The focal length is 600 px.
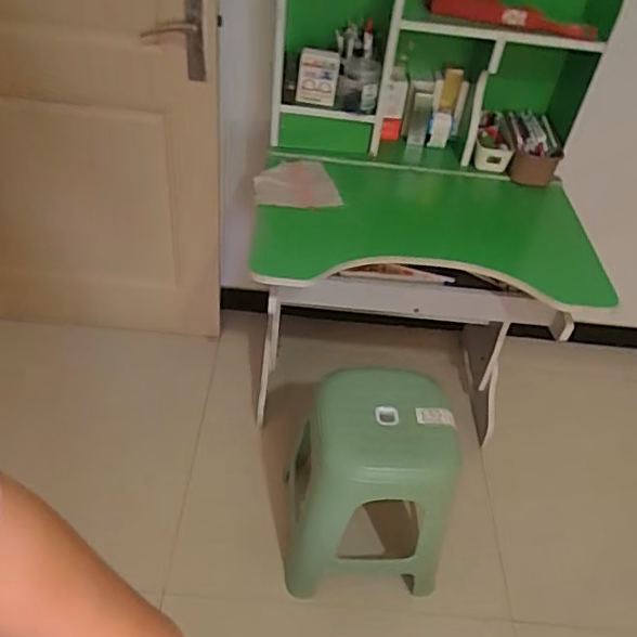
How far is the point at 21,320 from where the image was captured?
1.828m

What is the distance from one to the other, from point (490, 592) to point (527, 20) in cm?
123.9

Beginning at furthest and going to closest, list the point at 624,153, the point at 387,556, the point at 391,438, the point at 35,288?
the point at 35,288, the point at 624,153, the point at 387,556, the point at 391,438

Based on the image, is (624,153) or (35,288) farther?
(35,288)

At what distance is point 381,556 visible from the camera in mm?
1286

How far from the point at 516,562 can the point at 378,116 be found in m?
1.106

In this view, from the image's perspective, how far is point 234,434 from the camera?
5.615 ft

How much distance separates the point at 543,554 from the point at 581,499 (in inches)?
10.83

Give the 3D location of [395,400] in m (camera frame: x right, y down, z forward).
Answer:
(0.155, 0.164, 1.205)

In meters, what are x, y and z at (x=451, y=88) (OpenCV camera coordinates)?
(0.290, -0.503, 1.313)

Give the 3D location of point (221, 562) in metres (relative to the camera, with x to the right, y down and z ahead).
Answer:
(-0.234, 0.590, 1.450)

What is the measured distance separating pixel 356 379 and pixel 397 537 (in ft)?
1.150

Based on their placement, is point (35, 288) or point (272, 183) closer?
point (272, 183)

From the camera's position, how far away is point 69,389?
1.885 meters

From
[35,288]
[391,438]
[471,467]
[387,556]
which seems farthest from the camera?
[35,288]

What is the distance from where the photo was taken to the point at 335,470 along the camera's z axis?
3.774ft

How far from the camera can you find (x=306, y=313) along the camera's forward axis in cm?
185.4

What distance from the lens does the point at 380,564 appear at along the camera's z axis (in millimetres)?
1297

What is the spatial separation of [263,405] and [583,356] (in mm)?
1099

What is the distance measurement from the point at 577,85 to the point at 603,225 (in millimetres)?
426

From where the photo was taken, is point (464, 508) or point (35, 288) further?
point (35, 288)

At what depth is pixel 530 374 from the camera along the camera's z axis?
1915 mm

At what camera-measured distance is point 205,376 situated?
1.823 metres
